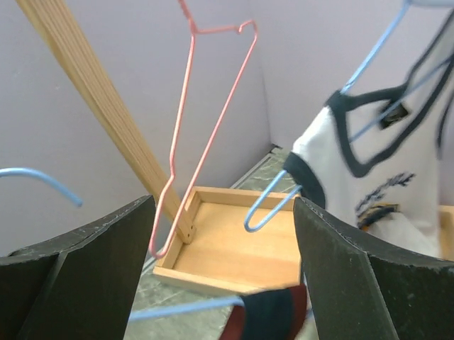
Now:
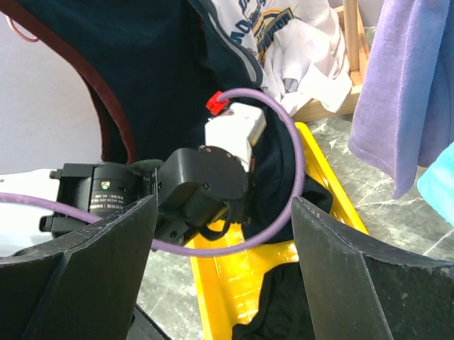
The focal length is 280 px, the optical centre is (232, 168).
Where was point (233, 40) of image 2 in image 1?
hidden
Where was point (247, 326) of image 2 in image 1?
out of view
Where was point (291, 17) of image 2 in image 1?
[395, 210]
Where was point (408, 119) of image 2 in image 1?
out of view
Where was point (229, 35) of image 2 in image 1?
hidden
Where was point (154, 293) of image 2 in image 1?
out of view
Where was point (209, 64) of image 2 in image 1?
hidden
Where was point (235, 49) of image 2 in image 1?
hidden
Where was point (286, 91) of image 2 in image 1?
hidden
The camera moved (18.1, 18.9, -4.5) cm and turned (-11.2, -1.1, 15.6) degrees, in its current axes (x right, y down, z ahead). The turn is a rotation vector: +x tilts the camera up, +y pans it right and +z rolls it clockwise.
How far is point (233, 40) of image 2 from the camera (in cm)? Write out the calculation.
In image 1: hidden, so can't triangulate
Estimated depth ≈ 43.3 cm
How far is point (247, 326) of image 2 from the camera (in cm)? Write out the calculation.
In image 1: out of view, so can't triangulate
Estimated depth ≈ 38.9 cm
